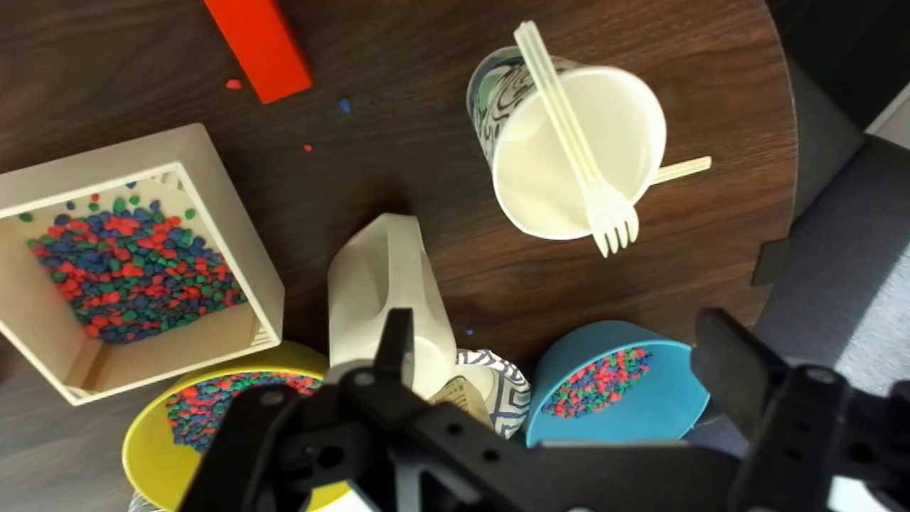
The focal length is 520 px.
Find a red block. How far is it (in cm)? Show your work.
Position in the image: (251, 22)
Opposite edges: (235, 55), (287, 27)
Apparent size = sqrt((287 - 235)^2 + (55 - 27)^2) = 59 px
Physical size ≈ 3.0 cm
Depth = focal length * physical size / apparent size = 520 * 3.0 / 59 = 26.4 cm
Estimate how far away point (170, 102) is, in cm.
30.9
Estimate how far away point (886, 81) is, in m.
1.67
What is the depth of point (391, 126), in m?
0.35
